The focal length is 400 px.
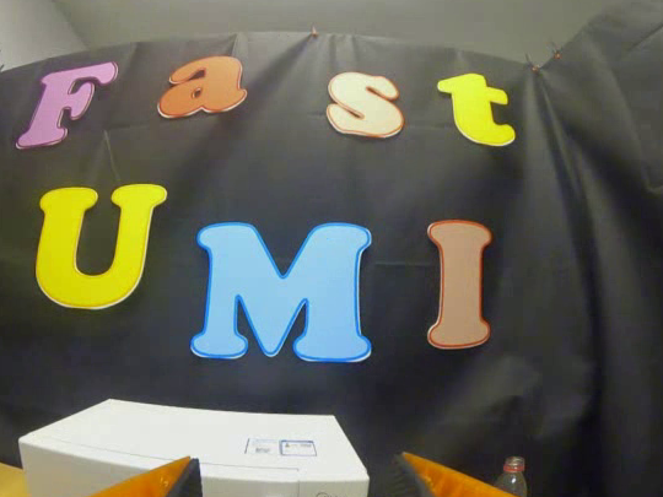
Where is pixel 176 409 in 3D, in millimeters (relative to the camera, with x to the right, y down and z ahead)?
(-231, 271, 523)

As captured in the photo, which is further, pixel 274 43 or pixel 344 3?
pixel 344 3

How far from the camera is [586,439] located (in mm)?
620

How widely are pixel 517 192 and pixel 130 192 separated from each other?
855mm

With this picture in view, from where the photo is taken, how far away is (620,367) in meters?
0.604

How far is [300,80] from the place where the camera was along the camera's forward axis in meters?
0.913

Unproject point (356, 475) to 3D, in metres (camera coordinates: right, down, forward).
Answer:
(0.029, 0.246, 0.327)

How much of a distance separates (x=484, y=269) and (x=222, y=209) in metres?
0.561

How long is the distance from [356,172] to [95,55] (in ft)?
2.936

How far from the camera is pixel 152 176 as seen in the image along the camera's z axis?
32.27 inches

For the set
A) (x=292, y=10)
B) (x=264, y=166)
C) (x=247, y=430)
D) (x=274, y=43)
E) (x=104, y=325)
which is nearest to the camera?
(x=247, y=430)

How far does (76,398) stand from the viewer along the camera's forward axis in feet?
2.115

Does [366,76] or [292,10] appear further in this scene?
[292,10]

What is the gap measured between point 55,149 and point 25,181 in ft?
0.392

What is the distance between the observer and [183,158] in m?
0.839

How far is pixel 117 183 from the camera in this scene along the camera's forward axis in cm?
80.4

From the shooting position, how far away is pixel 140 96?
88.8 cm

